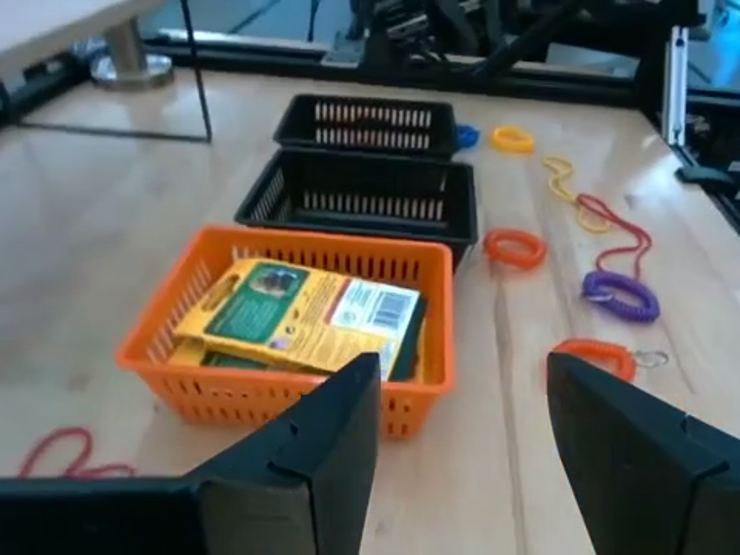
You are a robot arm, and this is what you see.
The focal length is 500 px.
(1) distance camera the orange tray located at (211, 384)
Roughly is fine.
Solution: Approximately 9 in
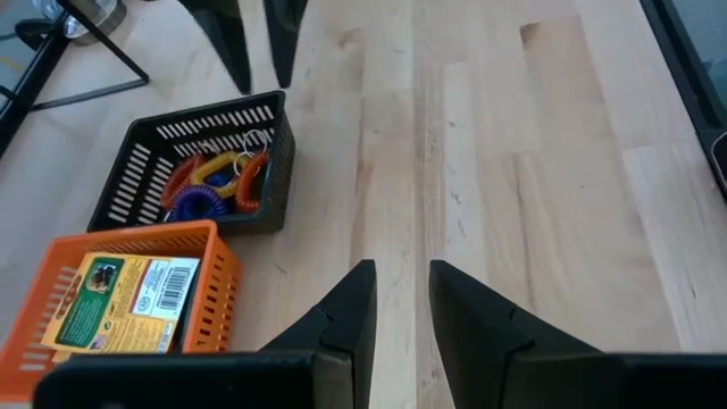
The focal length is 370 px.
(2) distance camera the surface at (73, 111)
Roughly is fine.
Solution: Approximately 19 in
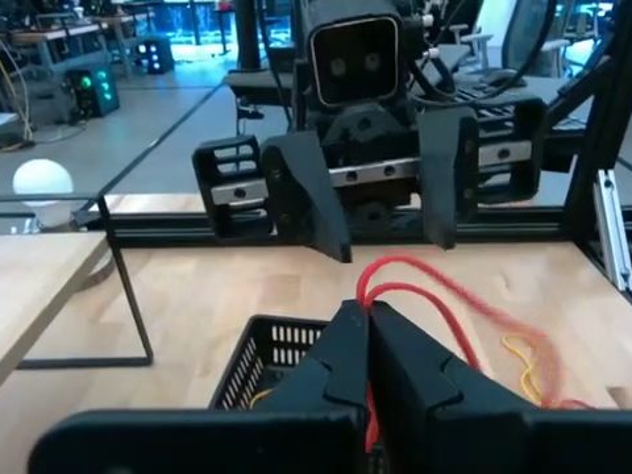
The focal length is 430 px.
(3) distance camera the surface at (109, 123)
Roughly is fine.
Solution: Approximately 167 in
